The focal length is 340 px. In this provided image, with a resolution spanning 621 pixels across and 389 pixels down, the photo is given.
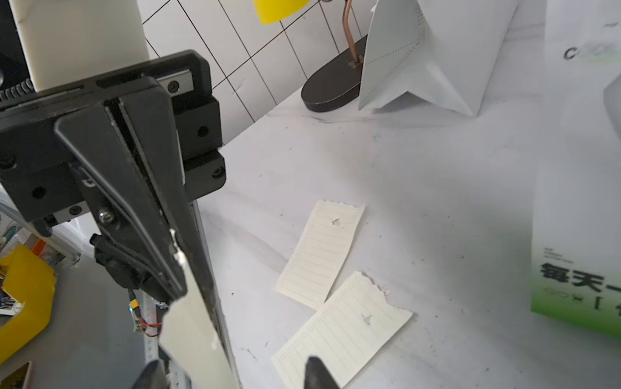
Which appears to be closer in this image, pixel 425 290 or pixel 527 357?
pixel 527 357

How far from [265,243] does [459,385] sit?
9.94 inches

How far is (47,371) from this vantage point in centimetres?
46.9

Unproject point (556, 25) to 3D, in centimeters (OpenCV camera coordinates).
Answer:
(12.4, -8.3, 20.9)

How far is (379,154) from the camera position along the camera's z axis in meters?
0.483

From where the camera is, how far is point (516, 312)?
1.031ft

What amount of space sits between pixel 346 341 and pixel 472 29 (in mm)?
356

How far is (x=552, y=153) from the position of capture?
23.4 cm

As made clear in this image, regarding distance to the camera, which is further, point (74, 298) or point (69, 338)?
point (74, 298)

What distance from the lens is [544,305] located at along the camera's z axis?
0.296 metres

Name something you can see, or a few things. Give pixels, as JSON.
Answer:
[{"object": "strip", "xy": [206, 354]}]

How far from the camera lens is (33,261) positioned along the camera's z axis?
0.585m

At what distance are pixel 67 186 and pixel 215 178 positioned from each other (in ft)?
0.249

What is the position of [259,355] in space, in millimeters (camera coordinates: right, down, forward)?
(-58, 164, 366)

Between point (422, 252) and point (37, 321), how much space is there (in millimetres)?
644

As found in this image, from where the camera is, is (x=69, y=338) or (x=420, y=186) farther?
(x=69, y=338)

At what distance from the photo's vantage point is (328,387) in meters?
0.083

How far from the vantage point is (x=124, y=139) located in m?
0.111
